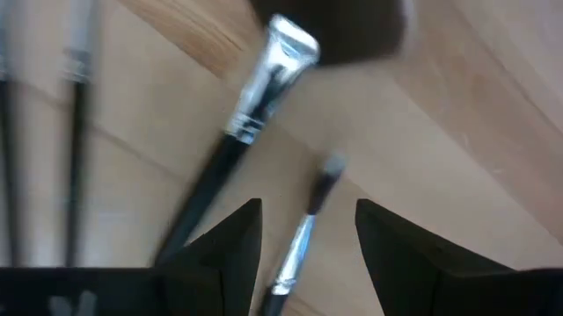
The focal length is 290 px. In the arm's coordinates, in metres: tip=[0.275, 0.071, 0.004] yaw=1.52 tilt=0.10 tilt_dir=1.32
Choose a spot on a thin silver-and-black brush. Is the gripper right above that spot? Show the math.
Thin silver-and-black brush: at (303, 230)
Spot straight below the gripper: (300, 180)
Gap right in the picture ≈ 0.001 m
Gap up in the picture ≈ -0.027 m
Picture right, in the arm's axes = (cos(yaw), sin(yaw)) = (cos(1.52), sin(1.52)) = (0.051, 0.999)
Picture up, in the arm's axes = (-sin(yaw), cos(yaw)) = (-0.999, 0.051)
Move = gap right × picture right + gap up × picture up = 0.001 × (0.051, 0.999) + (-0.027) × (-0.999, 0.051) = (0.027, 0.000) m
Target = tip + move = (0.275, 0.071) + (0.027, 0.000) = (0.302, 0.071) m
Distance to move = √(0.027² + 0.000²) = 0.027 m
Lined up (within 0.02 m)? 0.027 ≥ 0.02, so no
